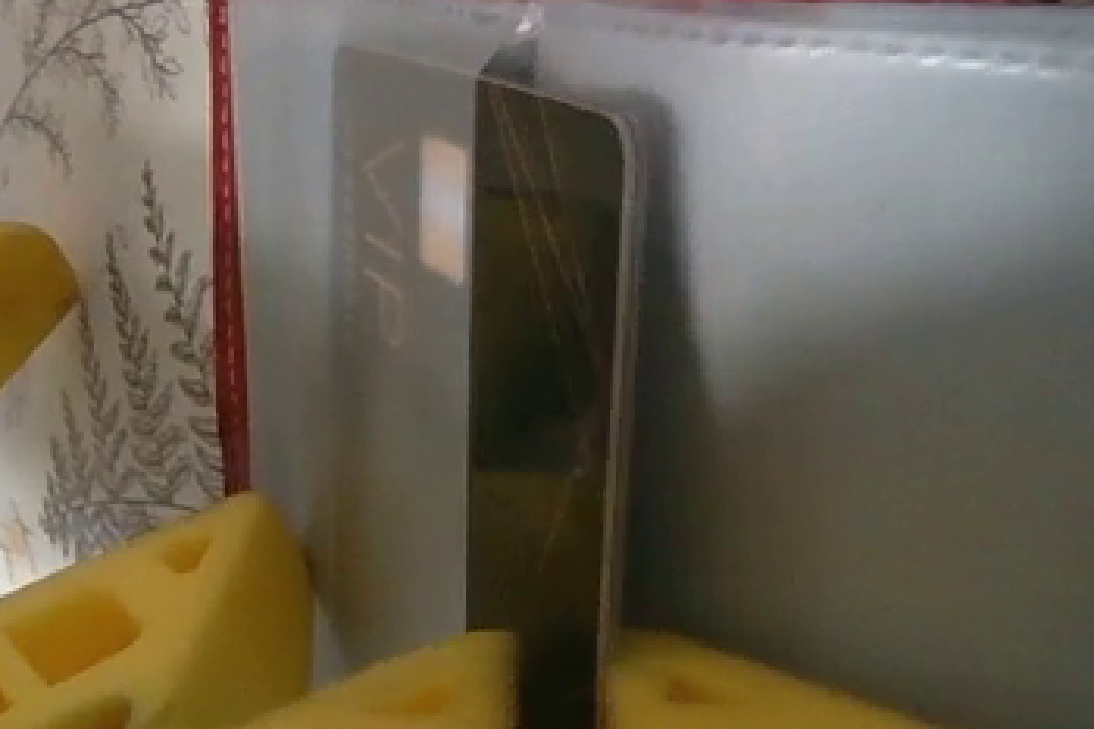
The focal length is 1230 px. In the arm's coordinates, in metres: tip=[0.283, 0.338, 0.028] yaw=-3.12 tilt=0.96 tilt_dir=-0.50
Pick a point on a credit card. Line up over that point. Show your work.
Credit card: at (551, 380)
Spot straight below the gripper: (559, 686)
Offset right in the image ≈ -0.001 m
Offset up in the image ≈ 0.023 m
Image right, in the arm's axes = (cos(yaw), sin(yaw)) = (cos(-3.12), sin(-3.12)) = (-1.000, -0.022)
Image up, in the arm's axes = (-sin(yaw), cos(yaw)) = (0.022, -1.000)
Move = offset right × image right + offset up × image up = -0.001 × (-1.000, -0.022) + 0.023 × (0.022, -1.000) = (0.002, -0.023) m
Target = tip + move = (0.283, 0.338) + (0.002, -0.023) = (0.285, 0.315) m
Distance to move = √(0.002² + (-0.023)²) = 0.023 m
Lined up already (within 0.02 m)? 0.023 ≥ 0.02, so no
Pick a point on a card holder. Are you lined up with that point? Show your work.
Card holder: at (942, 411)
Spot straight below the gripper: (559, 686)
Offset right in the image ≈ 0.030 m
Offset up in the image ≈ 0.023 m
Image right, in the arm's axes = (cos(yaw), sin(yaw)) = (cos(-3.12), sin(-3.12)) = (-1.000, -0.022)
Image up, in the arm's axes = (-sin(yaw), cos(yaw)) = (0.022, -1.000)
Move = offset right × image right + offset up × image up = 0.030 × (-1.000, -0.022) + 0.023 × (0.022, -1.000) = (-0.029, -0.024) m
Target = tip + move = (0.283, 0.338) + (-0.029, -0.024) = (0.254, 0.314) m
Distance to move = √((-0.029)² + (-0.024)²) = 0.038 m
Lined up (within 0.02 m)? 0.038 ≥ 0.02, so no
